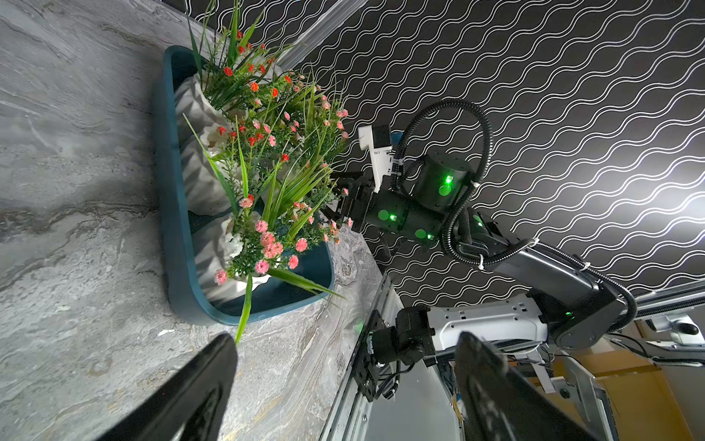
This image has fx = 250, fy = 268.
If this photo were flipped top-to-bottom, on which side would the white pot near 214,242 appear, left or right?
left

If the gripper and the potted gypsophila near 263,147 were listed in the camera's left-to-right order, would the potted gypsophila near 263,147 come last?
no

